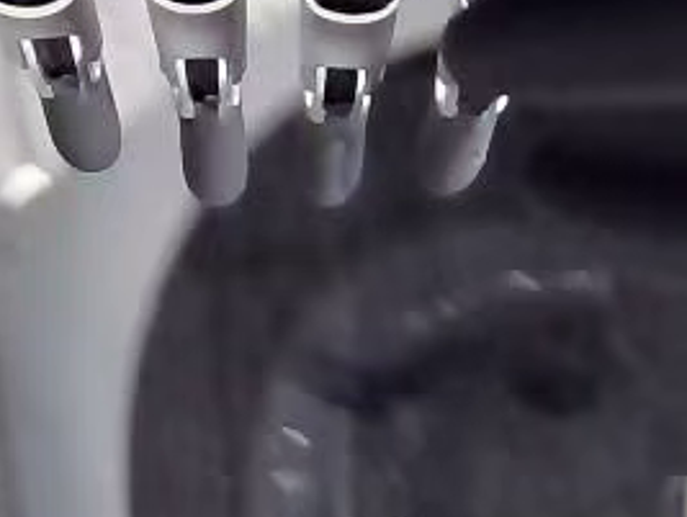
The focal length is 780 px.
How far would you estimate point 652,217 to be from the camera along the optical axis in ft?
0.228

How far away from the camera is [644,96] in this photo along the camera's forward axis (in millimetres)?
64

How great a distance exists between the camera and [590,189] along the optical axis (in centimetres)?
7.3

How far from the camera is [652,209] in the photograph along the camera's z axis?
2.74 inches

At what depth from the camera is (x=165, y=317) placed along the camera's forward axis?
1.491 ft

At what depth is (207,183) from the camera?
0.585 ft

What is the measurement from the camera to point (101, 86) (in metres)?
0.153

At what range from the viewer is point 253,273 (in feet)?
1.362

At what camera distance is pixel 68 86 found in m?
0.148
